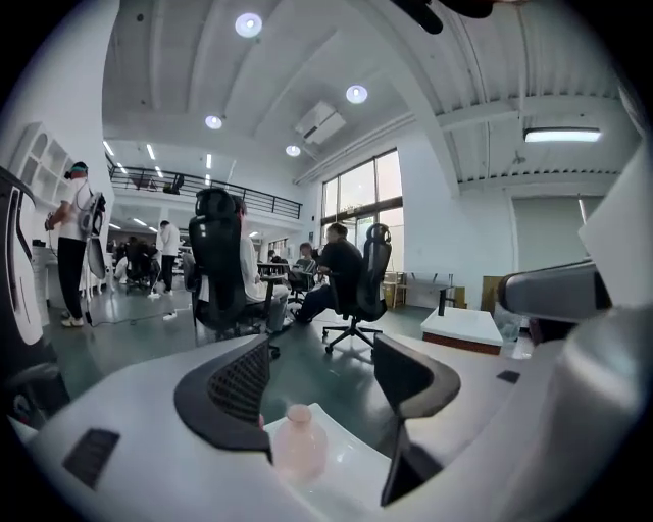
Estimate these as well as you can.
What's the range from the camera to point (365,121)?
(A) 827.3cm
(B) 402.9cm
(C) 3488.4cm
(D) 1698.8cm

(B) 402.9cm

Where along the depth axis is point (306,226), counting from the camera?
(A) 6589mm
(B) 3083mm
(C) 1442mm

(A) 6589mm

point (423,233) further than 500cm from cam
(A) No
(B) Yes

(A) No

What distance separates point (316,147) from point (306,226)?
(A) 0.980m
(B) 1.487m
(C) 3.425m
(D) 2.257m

(C) 3.425m

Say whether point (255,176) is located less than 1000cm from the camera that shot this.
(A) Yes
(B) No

(A) Yes

